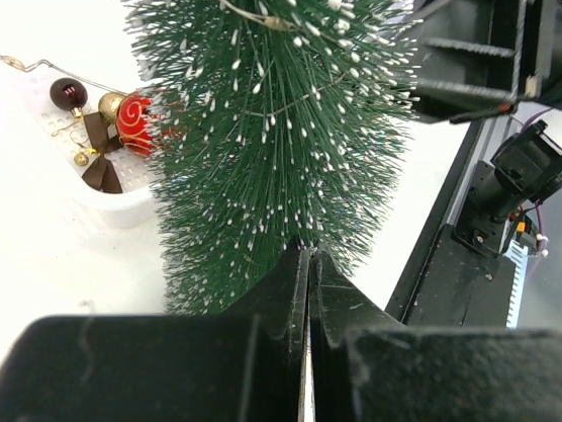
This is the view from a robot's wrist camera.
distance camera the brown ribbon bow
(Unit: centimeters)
40.4

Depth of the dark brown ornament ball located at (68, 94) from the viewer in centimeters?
43.4

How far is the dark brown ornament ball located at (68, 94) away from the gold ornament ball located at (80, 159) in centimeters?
8.0

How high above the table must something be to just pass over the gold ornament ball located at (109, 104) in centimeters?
4.0

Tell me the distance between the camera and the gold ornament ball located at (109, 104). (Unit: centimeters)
43.7

